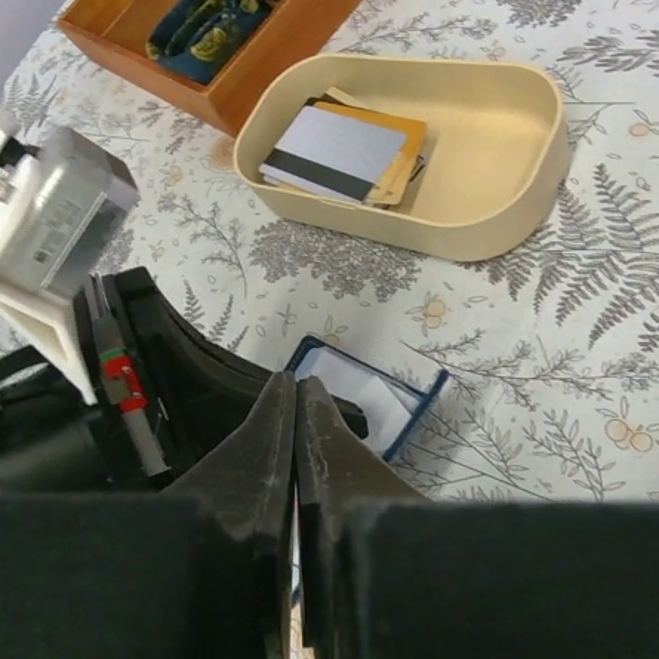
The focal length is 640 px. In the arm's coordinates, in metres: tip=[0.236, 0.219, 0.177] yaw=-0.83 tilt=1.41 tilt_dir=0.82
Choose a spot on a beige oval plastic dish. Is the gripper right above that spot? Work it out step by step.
Beige oval plastic dish: at (484, 147)
Going straight down, the gripper lands at: (477, 523)
Error right in the picture: about 0.034 m
Error up in the picture: about 0.200 m
Picture right, in the arm's axes = (cos(yaw), sin(yaw)) = (cos(-0.83), sin(-0.83)) = (0.675, -0.738)
Picture up, in the arm's axes = (-sin(yaw), cos(yaw)) = (0.738, 0.675)
Move = error right * picture right + error up * picture up = 0.034 * (0.675, -0.738) + 0.200 * (0.738, 0.675) = (0.171, 0.110) m
New position = tip + move = (0.236, 0.219) + (0.171, 0.110) = (0.407, 0.329) m
Length of the move = sqrt(0.171^2 + 0.110^2) = 0.203 m
Lined up (within 0.02 m)? 0.203 >= 0.02, so no
